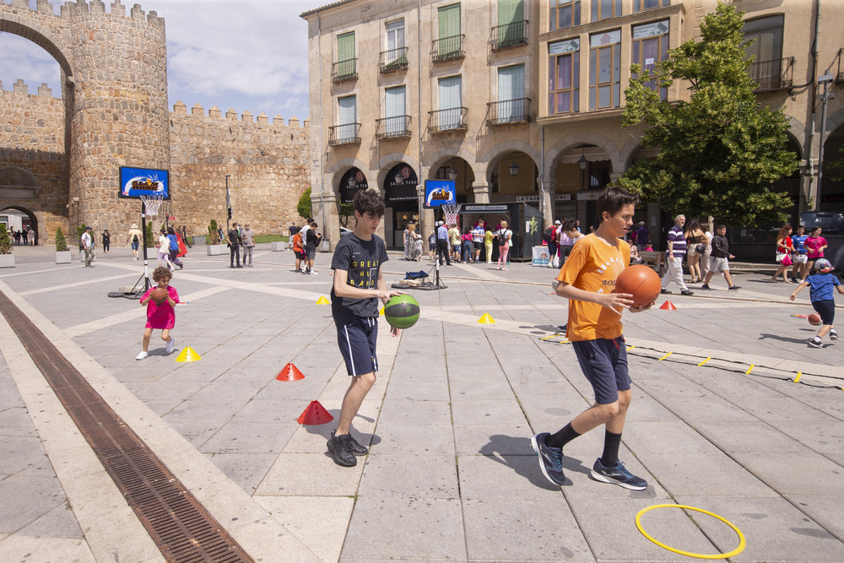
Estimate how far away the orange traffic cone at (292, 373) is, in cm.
566.0
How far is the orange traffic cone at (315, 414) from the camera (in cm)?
444.5
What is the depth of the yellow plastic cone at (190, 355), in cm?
654.3
